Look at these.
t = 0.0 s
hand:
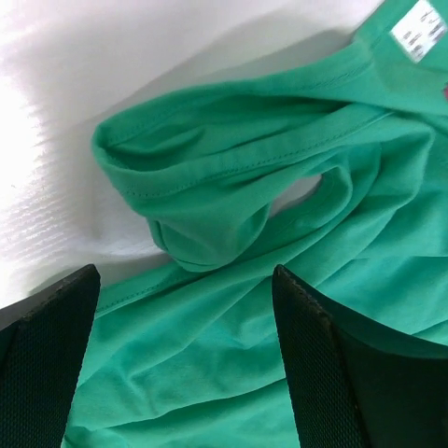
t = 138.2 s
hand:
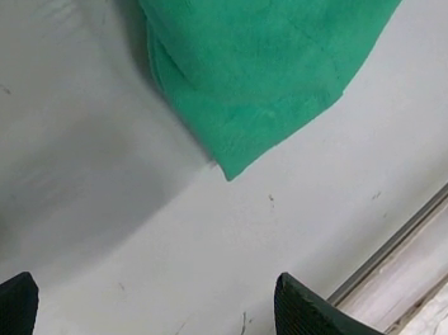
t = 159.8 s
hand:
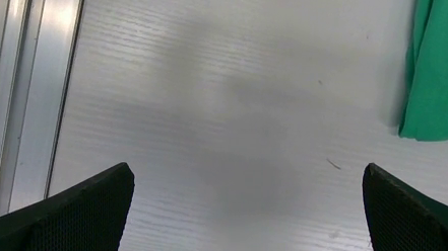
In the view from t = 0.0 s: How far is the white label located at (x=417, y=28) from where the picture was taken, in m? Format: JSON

{"value_m": 0.141}

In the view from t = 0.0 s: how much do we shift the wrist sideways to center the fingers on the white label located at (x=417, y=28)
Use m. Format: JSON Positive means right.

{"right_m": 0.091}

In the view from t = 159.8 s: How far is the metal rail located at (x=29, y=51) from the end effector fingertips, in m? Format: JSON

{"value_m": 0.159}

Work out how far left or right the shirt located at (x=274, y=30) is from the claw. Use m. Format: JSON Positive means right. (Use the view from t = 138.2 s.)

{"right_m": 0.035}

